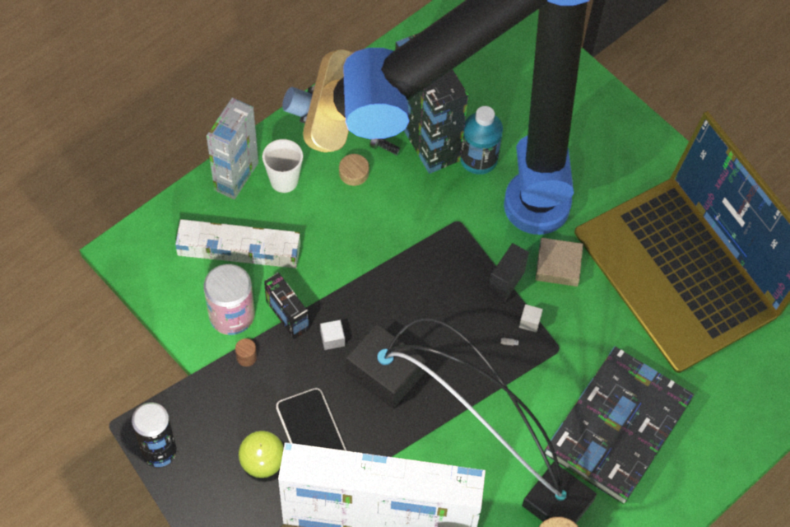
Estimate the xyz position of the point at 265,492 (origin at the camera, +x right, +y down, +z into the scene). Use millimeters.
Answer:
(-197, 349, 2348)

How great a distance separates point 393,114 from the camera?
2060mm

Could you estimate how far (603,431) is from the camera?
2.390 meters

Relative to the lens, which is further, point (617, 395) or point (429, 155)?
point (429, 155)

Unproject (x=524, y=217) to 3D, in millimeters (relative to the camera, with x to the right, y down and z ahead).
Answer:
(215, -76, 2553)

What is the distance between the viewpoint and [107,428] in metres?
3.049

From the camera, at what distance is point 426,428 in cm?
240.5

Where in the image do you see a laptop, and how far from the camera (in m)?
[698,251], 2.558 m

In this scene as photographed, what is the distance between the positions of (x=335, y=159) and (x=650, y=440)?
2.353 ft

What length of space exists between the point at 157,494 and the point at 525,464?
1.871ft

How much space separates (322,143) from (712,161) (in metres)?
0.689

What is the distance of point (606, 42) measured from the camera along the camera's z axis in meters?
3.496

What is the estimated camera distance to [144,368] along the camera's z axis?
3.112 metres

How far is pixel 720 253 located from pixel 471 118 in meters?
0.469

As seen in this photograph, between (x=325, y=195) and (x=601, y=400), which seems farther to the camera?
(x=325, y=195)

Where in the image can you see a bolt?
(385, 146)

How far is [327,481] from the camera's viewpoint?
215.7 centimetres

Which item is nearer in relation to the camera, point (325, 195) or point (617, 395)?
point (617, 395)

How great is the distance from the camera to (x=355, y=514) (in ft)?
7.361
